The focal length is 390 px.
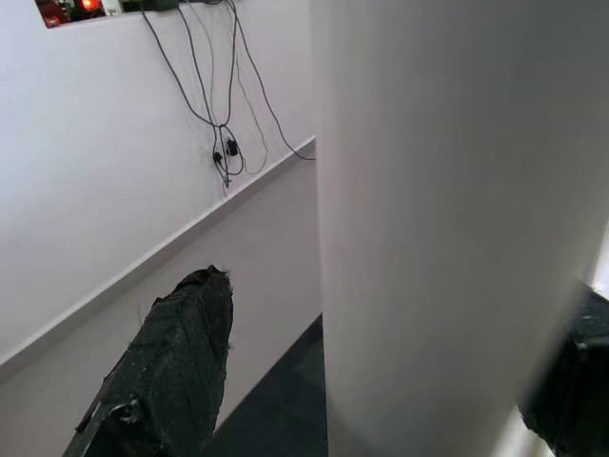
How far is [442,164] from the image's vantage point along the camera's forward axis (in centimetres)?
4.2

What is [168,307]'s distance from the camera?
7.9cm

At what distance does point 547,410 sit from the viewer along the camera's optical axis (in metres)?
0.065

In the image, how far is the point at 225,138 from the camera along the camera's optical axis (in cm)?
139.6

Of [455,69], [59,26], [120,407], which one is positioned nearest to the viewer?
[455,69]

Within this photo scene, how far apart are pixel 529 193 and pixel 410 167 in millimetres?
13

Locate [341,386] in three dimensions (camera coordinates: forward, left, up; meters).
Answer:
(0.069, -0.006, -0.029)

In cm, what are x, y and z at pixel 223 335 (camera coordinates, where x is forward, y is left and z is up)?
(8.7, 1.9, -2.5)

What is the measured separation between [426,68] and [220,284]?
69 millimetres

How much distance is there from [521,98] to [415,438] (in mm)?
57

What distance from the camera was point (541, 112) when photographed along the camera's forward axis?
41mm

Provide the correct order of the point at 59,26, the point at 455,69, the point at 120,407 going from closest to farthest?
the point at 455,69
the point at 120,407
the point at 59,26

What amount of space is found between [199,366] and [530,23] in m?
0.074

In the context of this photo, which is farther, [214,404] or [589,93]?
[214,404]

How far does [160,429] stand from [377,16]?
0.066 metres

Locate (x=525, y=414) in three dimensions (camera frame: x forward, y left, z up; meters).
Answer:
(0.066, -0.037, -0.033)

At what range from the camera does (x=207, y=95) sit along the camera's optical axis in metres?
1.268

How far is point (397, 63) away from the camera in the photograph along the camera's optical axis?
0.040 m

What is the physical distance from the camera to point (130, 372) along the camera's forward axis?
0.064 metres

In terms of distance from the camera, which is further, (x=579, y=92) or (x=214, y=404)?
(x=214, y=404)

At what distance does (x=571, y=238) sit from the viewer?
4.6cm

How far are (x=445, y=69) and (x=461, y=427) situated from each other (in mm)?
57

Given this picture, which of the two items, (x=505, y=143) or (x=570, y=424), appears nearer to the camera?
(x=505, y=143)
